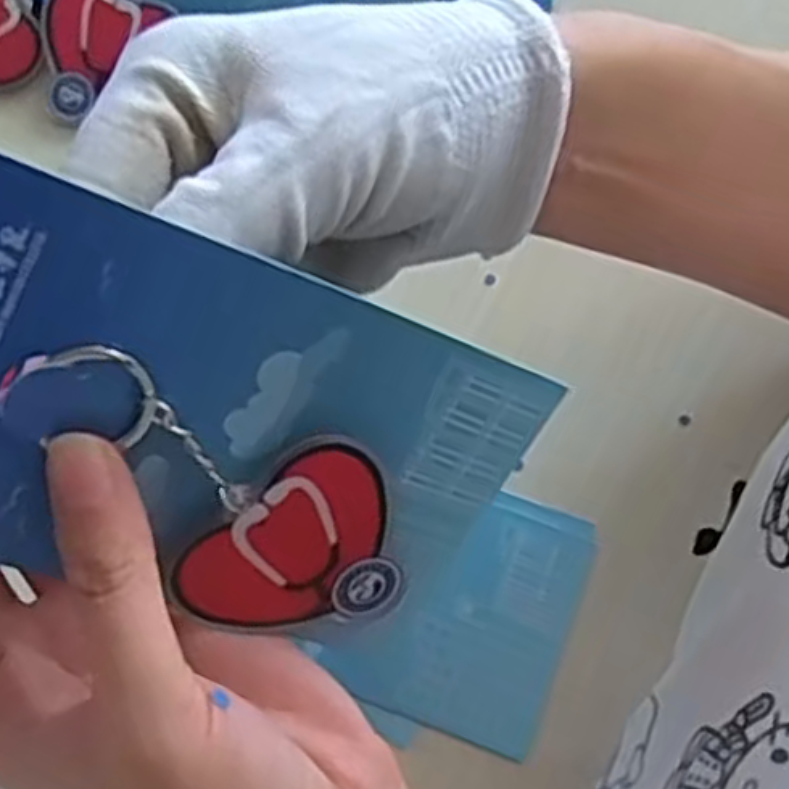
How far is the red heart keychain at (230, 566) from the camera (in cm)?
21.9
